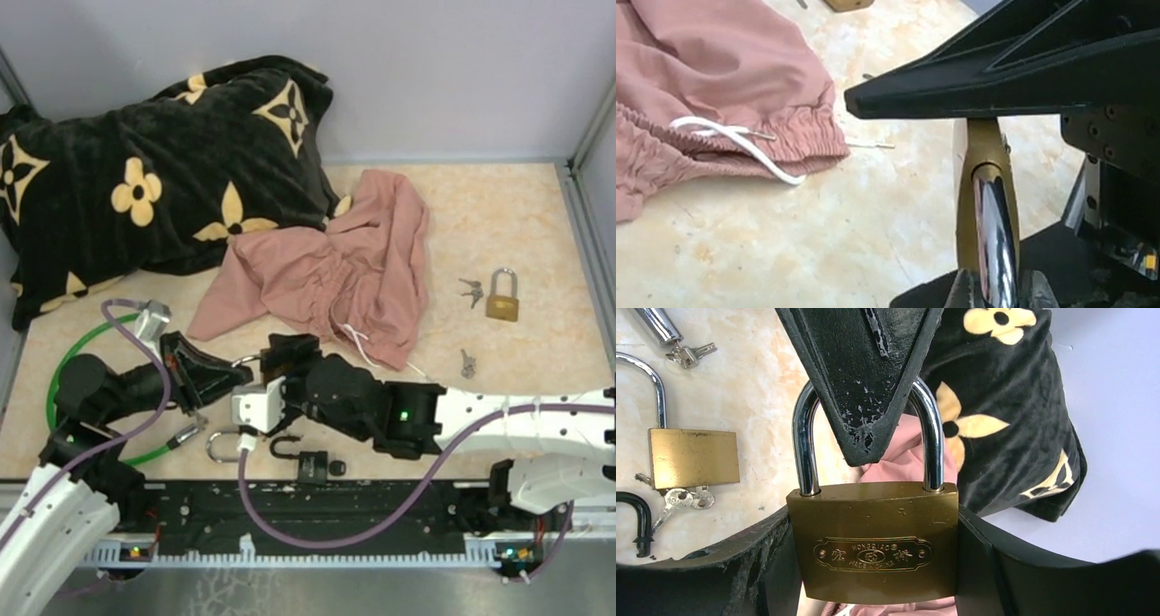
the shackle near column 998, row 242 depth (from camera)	12.2 cm
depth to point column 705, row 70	44.1 cm
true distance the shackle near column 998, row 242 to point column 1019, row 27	8.5 cm
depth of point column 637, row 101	40.7 cm
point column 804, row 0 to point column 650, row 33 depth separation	14.7 cm
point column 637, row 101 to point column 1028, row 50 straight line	31.4 cm
